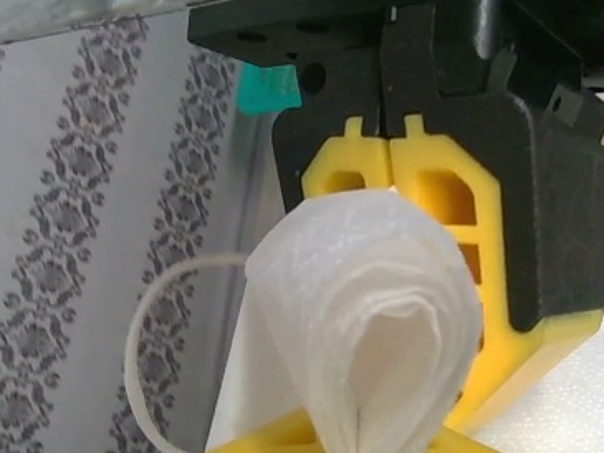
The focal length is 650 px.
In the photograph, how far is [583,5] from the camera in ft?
0.361

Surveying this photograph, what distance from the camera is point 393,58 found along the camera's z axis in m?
0.108

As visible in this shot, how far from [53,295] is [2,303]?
0.156 ft

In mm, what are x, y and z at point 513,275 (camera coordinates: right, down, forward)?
(34, 8, 103)

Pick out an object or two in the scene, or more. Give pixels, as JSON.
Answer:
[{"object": "folded white napkin", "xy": [364, 331]}]

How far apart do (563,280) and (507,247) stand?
0.014 meters

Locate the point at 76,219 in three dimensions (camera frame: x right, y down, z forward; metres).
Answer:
(-0.218, -0.008, 0.652)

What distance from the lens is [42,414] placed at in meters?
0.601

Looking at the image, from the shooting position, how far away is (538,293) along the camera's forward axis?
0.334ft

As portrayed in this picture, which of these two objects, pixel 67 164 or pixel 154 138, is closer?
pixel 67 164

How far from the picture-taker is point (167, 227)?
0.735 m

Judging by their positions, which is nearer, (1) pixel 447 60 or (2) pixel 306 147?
(1) pixel 447 60

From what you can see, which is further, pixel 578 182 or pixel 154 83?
pixel 154 83

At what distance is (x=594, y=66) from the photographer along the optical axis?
0.128 meters

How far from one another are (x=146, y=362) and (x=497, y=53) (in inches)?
25.27

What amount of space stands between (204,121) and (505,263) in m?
0.722

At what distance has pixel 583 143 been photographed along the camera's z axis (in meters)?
0.111

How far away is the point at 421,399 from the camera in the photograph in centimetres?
6.6
